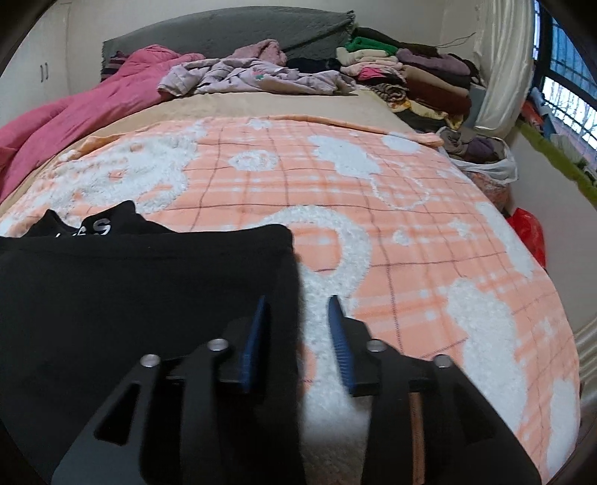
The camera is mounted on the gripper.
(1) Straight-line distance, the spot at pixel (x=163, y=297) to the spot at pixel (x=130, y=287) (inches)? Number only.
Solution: 1
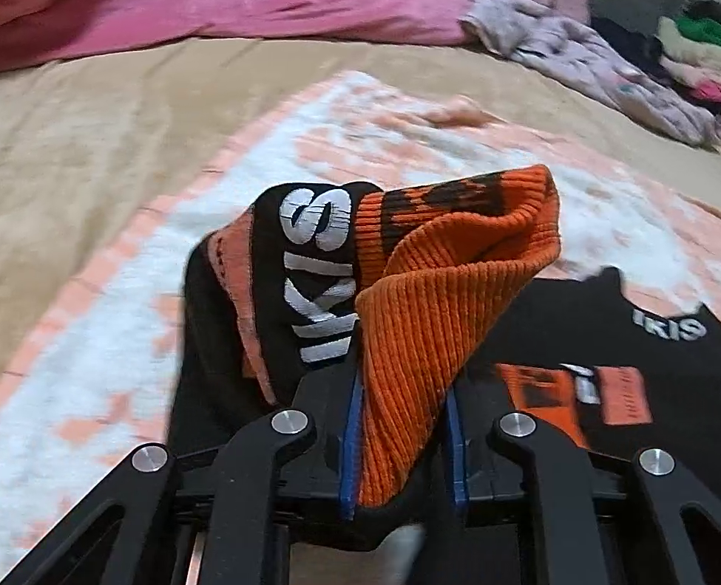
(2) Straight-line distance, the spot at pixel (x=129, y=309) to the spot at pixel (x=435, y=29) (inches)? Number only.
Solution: 31
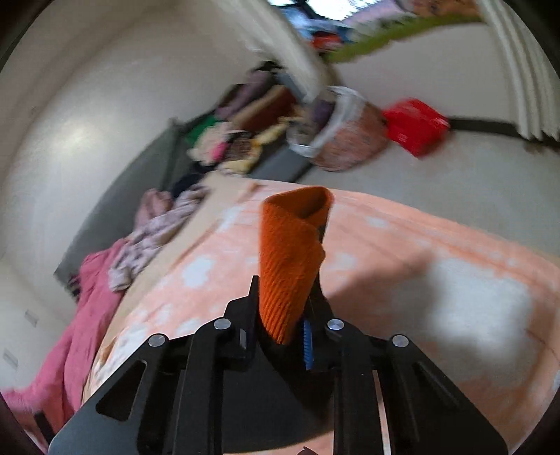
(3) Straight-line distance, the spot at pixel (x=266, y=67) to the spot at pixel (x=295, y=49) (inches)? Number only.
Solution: 17
